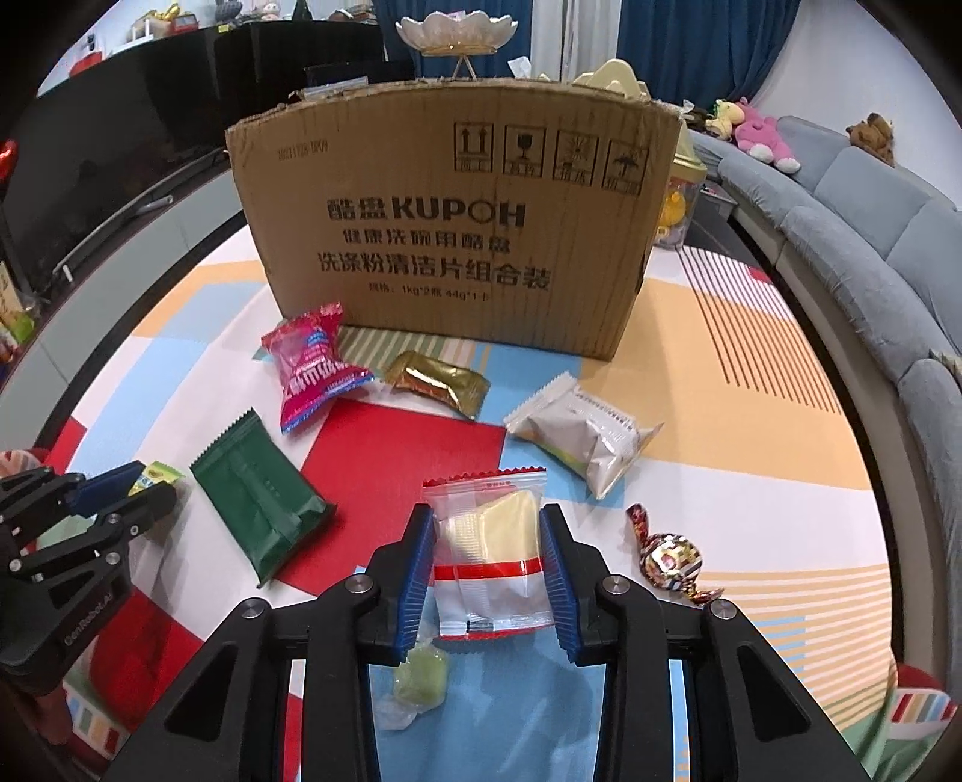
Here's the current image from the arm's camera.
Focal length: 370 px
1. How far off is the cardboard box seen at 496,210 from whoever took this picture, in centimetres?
Roughly 15.3 centimetres
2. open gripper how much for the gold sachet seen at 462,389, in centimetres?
Roughly 2.1 centimetres
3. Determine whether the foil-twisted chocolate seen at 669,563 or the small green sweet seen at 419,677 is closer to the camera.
The small green sweet
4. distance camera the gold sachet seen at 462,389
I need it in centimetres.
Roughly 19.2 centimetres
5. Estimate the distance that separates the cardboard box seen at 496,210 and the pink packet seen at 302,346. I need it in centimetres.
Roughly 12.4 centimetres
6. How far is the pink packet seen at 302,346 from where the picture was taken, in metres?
Roughly 0.184 metres
